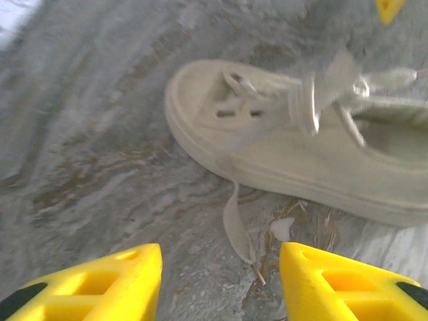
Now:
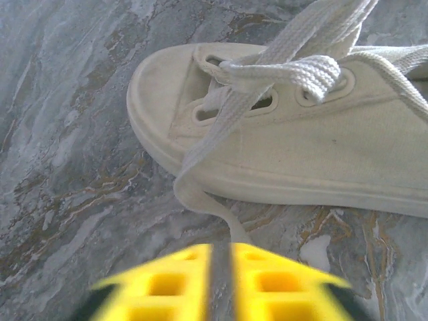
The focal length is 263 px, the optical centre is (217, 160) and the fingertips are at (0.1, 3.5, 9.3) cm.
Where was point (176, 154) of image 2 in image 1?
[196, 138]
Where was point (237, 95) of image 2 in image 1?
[247, 105]
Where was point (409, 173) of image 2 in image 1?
[346, 176]
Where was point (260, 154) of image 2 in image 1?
[254, 148]
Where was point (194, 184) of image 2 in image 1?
[204, 164]
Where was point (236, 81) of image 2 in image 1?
[250, 97]
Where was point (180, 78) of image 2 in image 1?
[209, 85]
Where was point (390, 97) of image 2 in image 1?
[338, 124]
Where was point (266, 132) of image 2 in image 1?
[262, 133]
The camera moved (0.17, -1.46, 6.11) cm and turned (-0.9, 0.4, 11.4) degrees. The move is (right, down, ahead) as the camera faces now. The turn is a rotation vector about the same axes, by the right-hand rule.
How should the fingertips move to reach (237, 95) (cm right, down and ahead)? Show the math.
In image 1: (247, 105)
Lens distortion: small
With the camera's turn undone = (247, 105) rotated by (0.9, -0.4, -11.4) degrees = (233, 96)
Parallax in x = 233 - 237 = -4 px, too small to triangulate
Depth ≈ 11.4 cm
Right of the camera = (x - centre x) × depth / focal length = (237 - 217) × 11.4 / 263 = 0.9 cm
Down from the camera = (y - centre y) × depth / focal length = (95 - 160) × 11.4 / 263 = -2.8 cm
From the fingertips = (right, down, depth) - fingertips = (0.9, -2.8, 11.4) - (0.1, 3.5, 9.3) = (0.8, -6.3, 2.1) cm
Would closing now pinch that exact spot? no
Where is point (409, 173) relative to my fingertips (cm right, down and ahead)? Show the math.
In image 1: (346, 176)
Lens distortion: small
With the camera's turn undone = (346, 176) rotated by (0.9, -0.4, -11.4) degrees = (344, 146)
Parallax in x = 344 - 409 = -65 px
Pixels from centre = 344 - 217 = 127 px
Depth = (focal length × move right - pixels from centre × move ahead) / parallax = (263 × 0.17 - 127 × 6.11) / (-65) = (44.71 - 775.97) / (-65) = -731.26 / (-65) = 11.3 cm
Right of the camera = (x - centre x) × depth / focal length = (409 - 217) × 11.3 / 263 = 8.2 cm
Down from the camera = (y - centre y) × depth / focal length = (173 - 160) × 11.3 / 263 = 0.6 cm
From the fingertips = (right, down, depth) - fingertips = (8.2, 0.6, 11.3) - (0.1, 3.5, 9.3) = (8.1, -2.9, 2.0) cm
Would closing now pinch that exact spot? no
